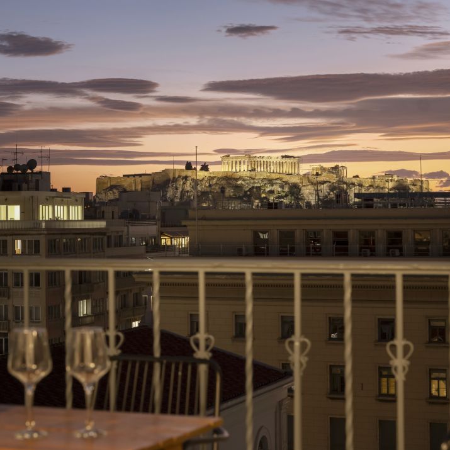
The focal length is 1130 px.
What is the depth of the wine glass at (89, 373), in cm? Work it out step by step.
Edges: (88, 326), (88, 438)
Real span: about 29.0 cm
Span in the image = 438 - 326 = 112 px
Depth = focal length * real span / span in the image = 1130 * 29.0 / 112 = 292.6 cm
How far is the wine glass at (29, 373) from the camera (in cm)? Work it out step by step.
Edges: (29, 327), (29, 439)
Real span: about 28.9 cm
Span in the image = 439 - 327 = 112 px
Depth = focal length * real span / span in the image = 1130 * 28.9 / 112 = 291.6 cm
